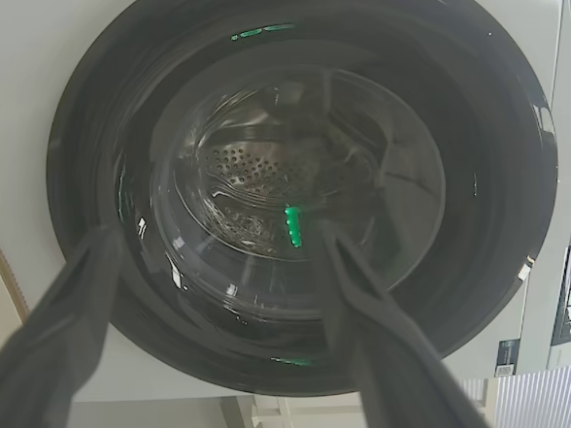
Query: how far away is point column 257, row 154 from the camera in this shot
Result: 0.502 m
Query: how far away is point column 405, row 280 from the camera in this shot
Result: 0.528 m
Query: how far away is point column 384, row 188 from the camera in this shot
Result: 0.501 m
